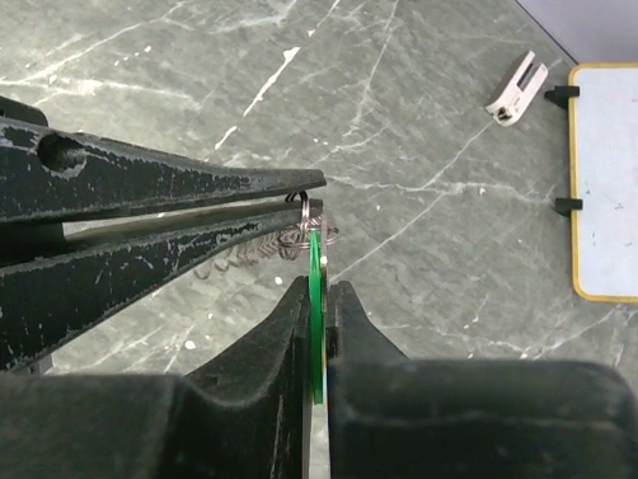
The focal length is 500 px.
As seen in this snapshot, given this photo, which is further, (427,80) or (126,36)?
(427,80)

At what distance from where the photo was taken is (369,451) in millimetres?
31

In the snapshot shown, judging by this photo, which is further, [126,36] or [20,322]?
[126,36]

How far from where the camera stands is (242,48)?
0.484 meters

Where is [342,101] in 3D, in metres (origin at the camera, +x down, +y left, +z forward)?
(-0.144, -0.025, 0.517)

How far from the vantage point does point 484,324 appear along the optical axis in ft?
1.780

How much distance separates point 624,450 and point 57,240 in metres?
0.110

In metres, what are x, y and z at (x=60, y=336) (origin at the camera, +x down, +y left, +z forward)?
(0.018, 0.048, 0.096)

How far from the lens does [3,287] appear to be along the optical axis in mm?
87

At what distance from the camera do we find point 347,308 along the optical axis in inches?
4.55

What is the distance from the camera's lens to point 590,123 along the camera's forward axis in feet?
1.965

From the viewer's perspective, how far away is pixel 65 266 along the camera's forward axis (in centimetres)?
9.7

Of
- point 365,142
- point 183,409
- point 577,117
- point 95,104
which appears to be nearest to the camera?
point 183,409

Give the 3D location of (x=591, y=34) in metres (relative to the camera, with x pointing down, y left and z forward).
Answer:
(-0.277, -0.369, 0.646)

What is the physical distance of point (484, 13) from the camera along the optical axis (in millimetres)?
614

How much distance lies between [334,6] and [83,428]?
56.4 centimetres

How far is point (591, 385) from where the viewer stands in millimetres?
33

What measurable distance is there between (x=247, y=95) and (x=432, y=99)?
0.216 metres

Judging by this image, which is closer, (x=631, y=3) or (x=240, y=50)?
(x=240, y=50)

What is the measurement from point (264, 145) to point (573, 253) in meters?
0.388

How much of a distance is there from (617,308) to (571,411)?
70.3cm

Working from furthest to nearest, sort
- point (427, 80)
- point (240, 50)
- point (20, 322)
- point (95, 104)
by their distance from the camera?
1. point (427, 80)
2. point (240, 50)
3. point (95, 104)
4. point (20, 322)

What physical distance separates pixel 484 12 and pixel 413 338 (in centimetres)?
42.0
